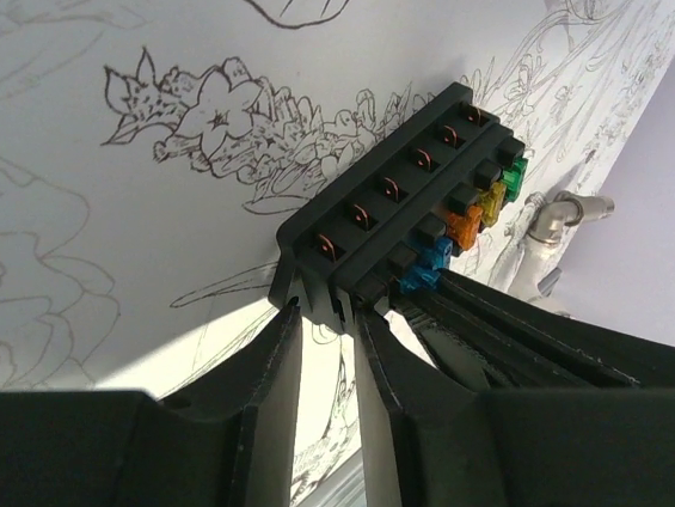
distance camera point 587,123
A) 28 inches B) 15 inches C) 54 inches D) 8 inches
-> B) 15 inches
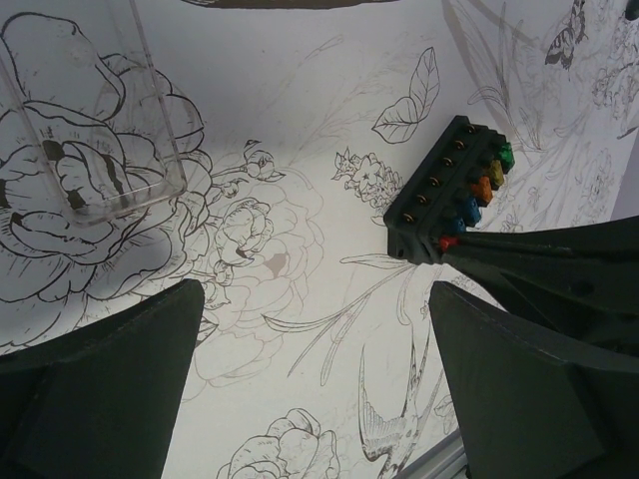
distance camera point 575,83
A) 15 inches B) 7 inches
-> A) 15 inches
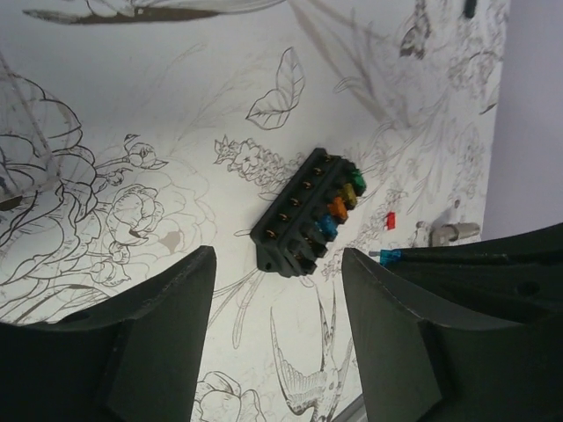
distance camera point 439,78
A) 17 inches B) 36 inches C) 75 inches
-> A) 17 inches
